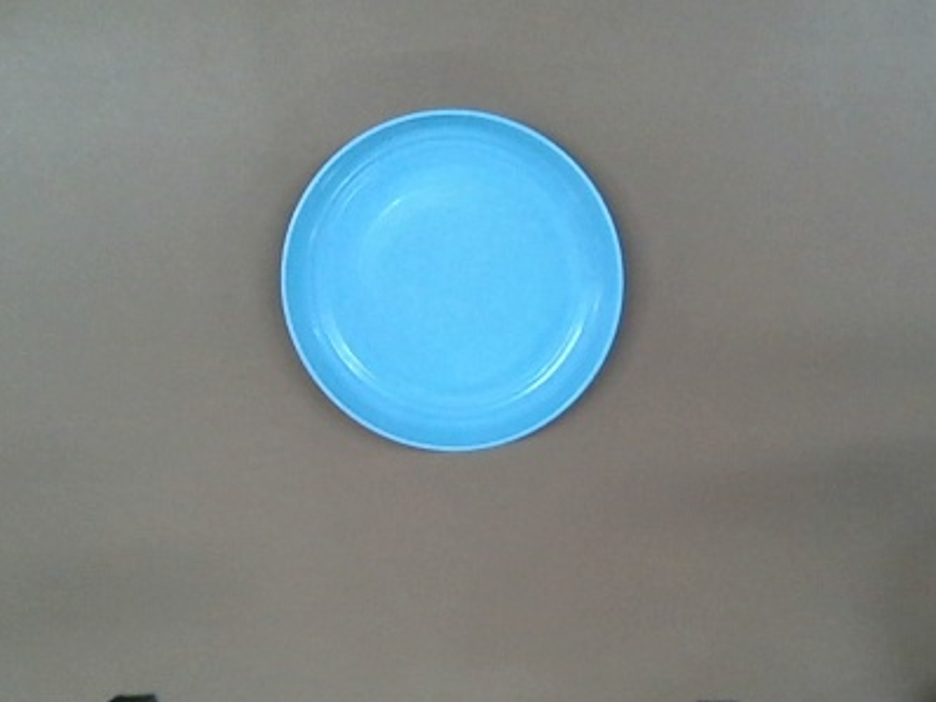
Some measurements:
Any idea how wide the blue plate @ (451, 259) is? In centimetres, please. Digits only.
20.1
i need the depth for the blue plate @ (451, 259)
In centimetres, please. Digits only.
54.5
